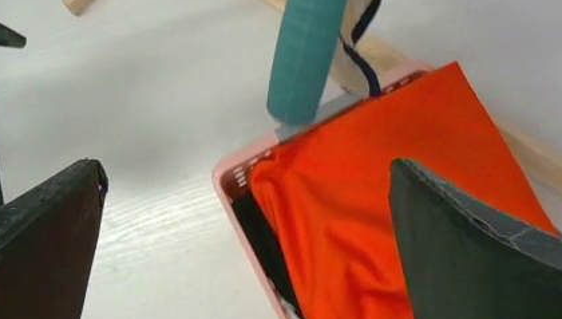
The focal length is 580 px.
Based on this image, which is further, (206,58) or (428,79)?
(206,58)

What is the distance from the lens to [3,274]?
0.089 m

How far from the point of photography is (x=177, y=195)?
1.795 ft

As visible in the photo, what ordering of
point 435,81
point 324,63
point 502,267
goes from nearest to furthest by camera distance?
point 502,267 → point 324,63 → point 435,81

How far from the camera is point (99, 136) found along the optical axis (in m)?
0.560

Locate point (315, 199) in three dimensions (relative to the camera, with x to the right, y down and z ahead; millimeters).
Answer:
(26, 30, 468)

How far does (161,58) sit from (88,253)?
465 millimetres

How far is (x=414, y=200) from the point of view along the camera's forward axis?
0.130 m

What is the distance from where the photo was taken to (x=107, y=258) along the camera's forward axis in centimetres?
53.5

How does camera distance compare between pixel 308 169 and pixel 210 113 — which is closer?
pixel 308 169

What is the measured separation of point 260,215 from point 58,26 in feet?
1.003

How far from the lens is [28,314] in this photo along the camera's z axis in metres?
0.100

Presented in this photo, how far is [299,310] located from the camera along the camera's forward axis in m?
0.452

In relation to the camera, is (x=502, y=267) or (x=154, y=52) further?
(x=154, y=52)

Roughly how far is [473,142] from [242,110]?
0.218m

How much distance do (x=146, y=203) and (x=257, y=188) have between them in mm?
126

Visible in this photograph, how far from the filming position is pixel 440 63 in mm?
574

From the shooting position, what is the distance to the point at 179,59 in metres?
0.577

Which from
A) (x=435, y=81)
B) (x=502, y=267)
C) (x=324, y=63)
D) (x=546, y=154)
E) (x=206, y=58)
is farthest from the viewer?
(x=206, y=58)

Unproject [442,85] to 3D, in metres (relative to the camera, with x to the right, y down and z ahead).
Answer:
(0.132, -0.062, 0.478)

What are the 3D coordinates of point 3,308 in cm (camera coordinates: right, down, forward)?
(-4.3, 2.3, 8.9)

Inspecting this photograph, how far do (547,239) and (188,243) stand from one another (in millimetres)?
465

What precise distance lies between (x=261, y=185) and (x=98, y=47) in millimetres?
241
